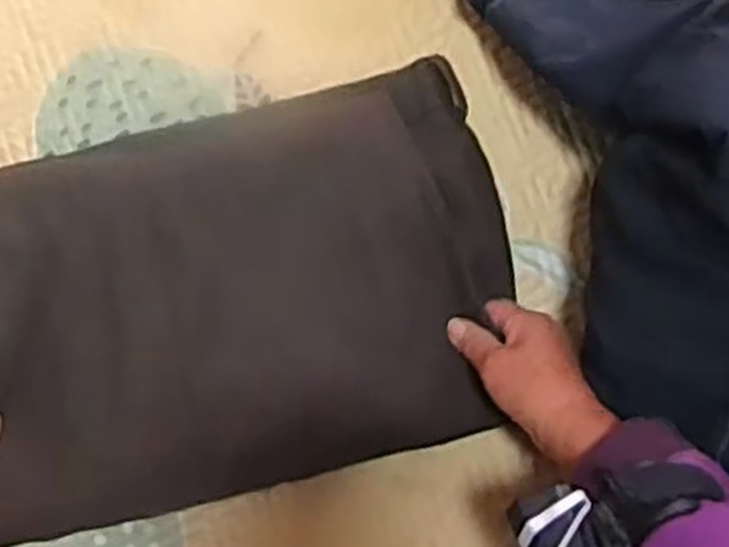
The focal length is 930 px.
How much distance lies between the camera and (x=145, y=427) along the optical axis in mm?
568

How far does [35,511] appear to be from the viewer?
0.56 meters

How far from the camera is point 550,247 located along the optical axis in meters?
0.68

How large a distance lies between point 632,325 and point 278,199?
0.751 feet

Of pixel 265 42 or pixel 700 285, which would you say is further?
pixel 265 42

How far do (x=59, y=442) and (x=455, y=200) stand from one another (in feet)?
1.01

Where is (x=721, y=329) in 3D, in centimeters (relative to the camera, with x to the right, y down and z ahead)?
(19.3, 3.1, 52.2)

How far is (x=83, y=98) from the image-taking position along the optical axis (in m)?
0.65

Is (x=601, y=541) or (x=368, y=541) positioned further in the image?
(x=368, y=541)

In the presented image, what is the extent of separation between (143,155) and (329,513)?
268 millimetres

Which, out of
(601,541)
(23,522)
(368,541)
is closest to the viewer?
(601,541)

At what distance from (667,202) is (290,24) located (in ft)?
1.00

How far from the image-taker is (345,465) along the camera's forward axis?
62.0 centimetres

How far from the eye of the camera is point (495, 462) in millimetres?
647

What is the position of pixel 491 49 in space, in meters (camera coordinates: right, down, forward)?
(0.091, -0.161, 0.684)

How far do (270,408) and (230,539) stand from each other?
0.10m

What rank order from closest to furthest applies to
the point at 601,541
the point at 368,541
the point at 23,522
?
the point at 601,541, the point at 23,522, the point at 368,541

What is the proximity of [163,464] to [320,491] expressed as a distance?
4.56 inches

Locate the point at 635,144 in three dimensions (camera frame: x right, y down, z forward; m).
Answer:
(0.153, -0.073, 0.543)

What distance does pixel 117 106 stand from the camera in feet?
2.16

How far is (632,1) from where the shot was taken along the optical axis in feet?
2.06

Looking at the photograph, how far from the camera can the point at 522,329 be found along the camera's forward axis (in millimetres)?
592
